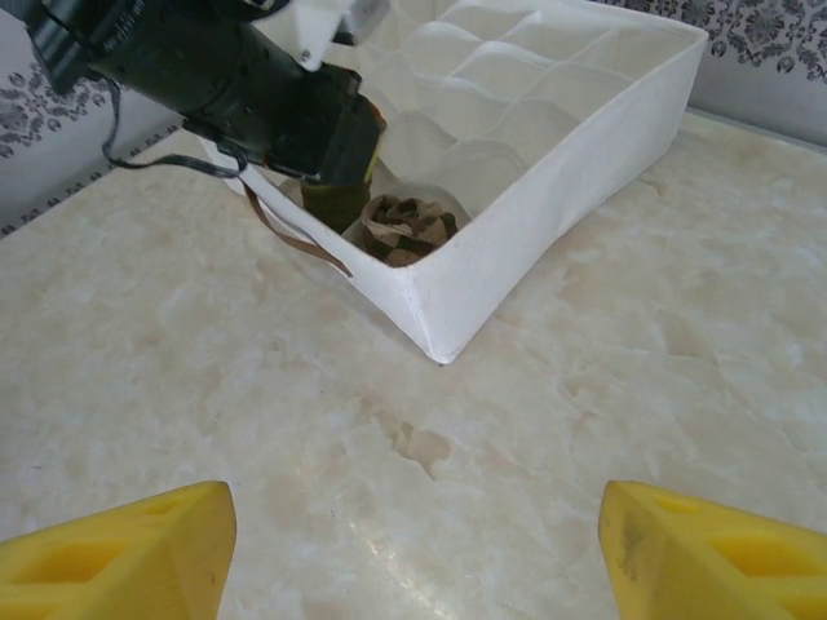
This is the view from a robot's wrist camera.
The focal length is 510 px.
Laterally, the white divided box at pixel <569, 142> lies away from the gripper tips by ten centimetres to the right.
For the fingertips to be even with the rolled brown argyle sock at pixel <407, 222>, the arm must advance twenty-five centimetres.
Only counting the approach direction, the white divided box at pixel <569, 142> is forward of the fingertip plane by twenty-eight centimetres.
